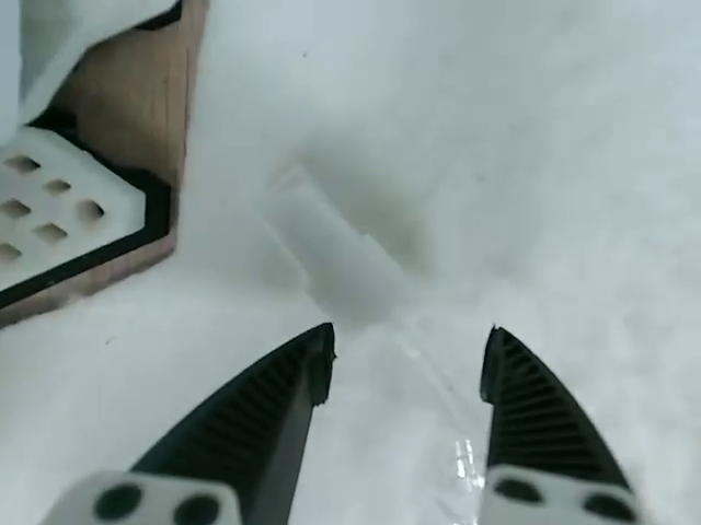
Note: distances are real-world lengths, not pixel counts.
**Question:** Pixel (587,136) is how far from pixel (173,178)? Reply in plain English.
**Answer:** Roughly 11.0 cm.

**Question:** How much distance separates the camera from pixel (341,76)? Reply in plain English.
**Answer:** 12.6 cm, roughly.

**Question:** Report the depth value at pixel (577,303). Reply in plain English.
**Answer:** Pixel (577,303) sits about 14.4 cm away.

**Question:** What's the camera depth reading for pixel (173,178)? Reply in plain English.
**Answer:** Approximately 12.2 cm.

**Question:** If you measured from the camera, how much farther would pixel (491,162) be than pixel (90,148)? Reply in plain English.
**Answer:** Approximately 2.5 cm.

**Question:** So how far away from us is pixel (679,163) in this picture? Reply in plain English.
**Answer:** Looks like 14.0 cm.

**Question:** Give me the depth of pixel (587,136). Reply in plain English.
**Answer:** Somewhere near 13.6 cm.

